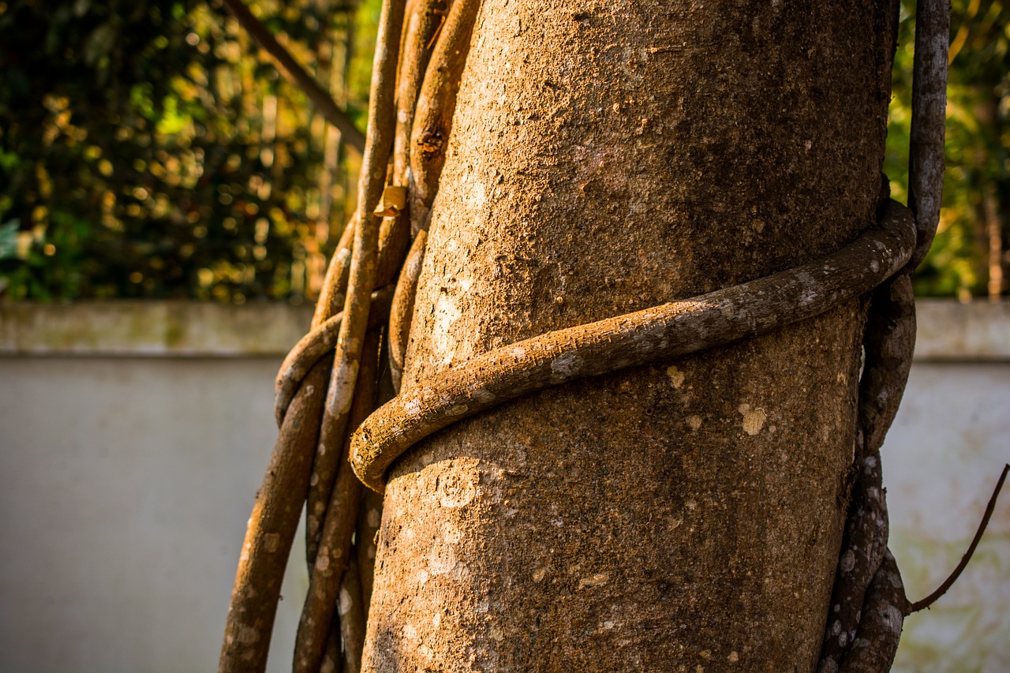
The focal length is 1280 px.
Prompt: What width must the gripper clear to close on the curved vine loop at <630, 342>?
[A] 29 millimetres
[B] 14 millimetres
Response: A

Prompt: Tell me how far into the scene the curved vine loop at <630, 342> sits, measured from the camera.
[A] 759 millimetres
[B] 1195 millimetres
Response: A

